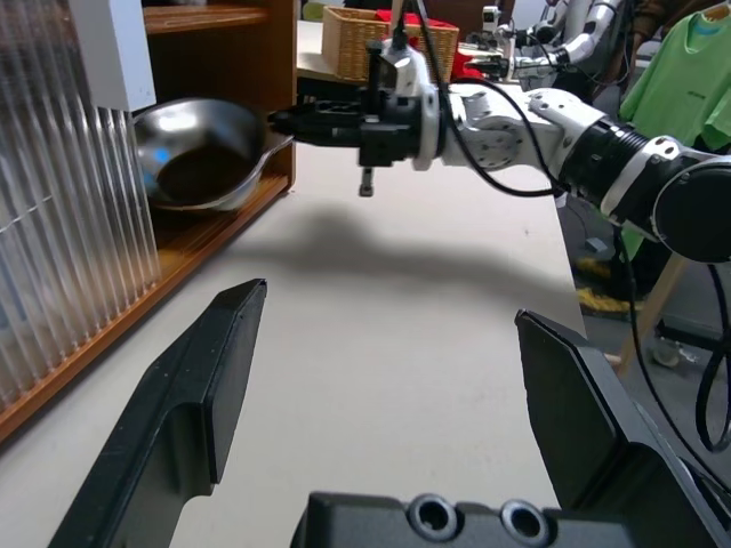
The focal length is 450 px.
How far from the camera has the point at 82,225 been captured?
20.7 cm

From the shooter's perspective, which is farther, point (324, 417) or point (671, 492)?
point (324, 417)

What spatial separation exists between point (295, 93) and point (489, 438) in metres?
0.323

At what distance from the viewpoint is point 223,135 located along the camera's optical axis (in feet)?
1.203

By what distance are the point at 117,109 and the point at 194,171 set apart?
15.6 centimetres

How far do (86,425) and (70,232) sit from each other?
91 millimetres

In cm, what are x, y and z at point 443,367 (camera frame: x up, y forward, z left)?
(-5.5, 27.4, -4.8)

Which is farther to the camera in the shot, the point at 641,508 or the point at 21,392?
the point at 21,392

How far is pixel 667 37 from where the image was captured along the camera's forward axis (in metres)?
1.001

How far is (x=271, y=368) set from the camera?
0.258 m

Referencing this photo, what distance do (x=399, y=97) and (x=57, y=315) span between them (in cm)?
26.1

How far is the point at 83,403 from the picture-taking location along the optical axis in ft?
0.726

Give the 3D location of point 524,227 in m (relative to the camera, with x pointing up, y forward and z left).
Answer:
(0.047, 0.438, -0.155)

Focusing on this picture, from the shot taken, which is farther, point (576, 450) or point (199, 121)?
point (199, 121)

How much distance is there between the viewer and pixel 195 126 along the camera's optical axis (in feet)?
1.189

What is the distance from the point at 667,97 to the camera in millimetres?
972

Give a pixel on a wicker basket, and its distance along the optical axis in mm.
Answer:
(353, 40), 971 mm

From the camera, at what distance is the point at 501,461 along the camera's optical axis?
0.722 feet
